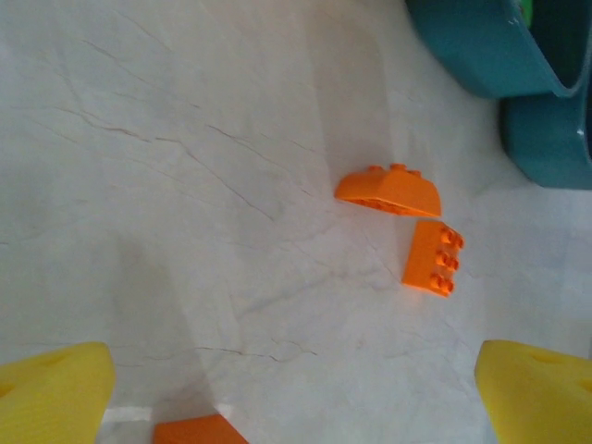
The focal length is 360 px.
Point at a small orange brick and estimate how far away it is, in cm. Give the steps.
Position in the image: (432, 263)
Endpoints: (426, 291), (443, 223)
Size in pixels = sqrt((443 - 426)**2 + (291 - 223)**2) = 70 px
Actual size ~ 4.8 cm
Distance = focal length * actual size / size in pixels = 360 * 4.8 / 70 = 24.7 cm
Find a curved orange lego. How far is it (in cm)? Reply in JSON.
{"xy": [398, 190], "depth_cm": 19.5}
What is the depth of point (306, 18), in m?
0.190
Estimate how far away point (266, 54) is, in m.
0.176
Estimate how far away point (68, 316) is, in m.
0.131
